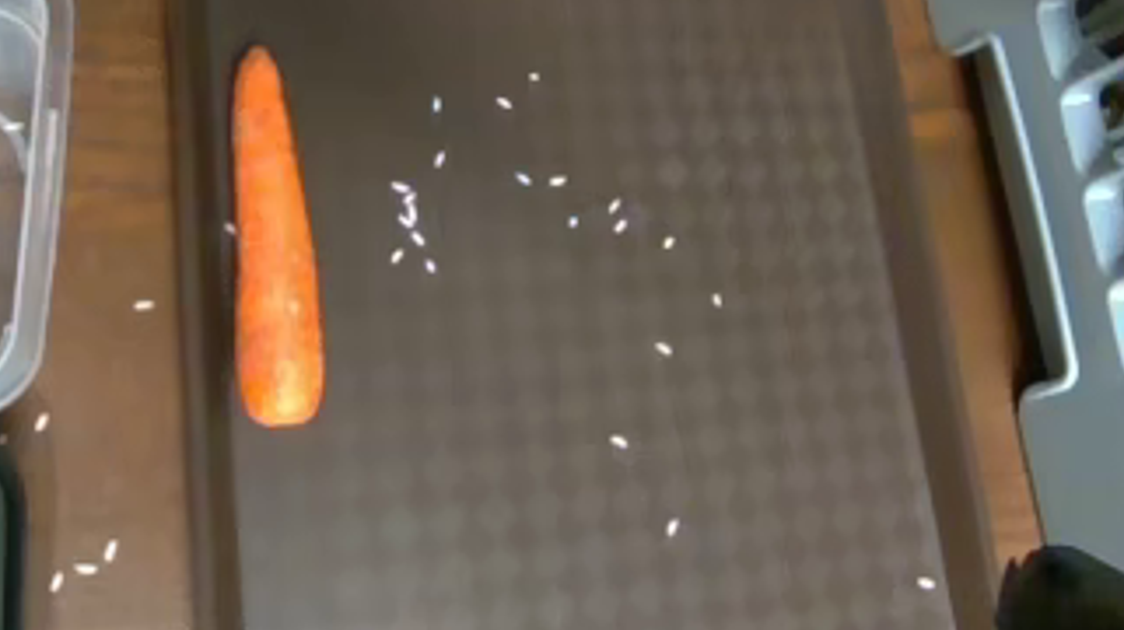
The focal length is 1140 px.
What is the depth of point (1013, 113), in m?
0.47
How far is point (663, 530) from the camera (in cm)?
41.8
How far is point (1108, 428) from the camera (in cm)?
43.3
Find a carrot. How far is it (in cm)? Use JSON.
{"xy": [278, 295], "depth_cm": 37.9}
